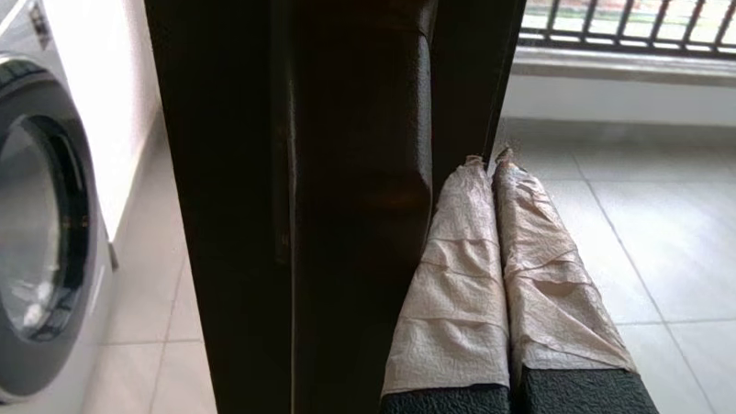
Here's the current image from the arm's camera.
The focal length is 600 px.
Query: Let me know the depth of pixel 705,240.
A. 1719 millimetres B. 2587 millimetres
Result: A. 1719 millimetres
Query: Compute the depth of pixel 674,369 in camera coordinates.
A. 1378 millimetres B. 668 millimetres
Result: A. 1378 millimetres
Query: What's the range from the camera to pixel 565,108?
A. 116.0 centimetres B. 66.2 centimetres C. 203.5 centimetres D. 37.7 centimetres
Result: C. 203.5 centimetres
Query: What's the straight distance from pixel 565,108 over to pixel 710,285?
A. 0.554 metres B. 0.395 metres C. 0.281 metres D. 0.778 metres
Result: D. 0.778 metres
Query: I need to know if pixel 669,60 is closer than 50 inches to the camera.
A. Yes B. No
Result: B. No
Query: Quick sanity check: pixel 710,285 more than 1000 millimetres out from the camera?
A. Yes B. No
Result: A. Yes
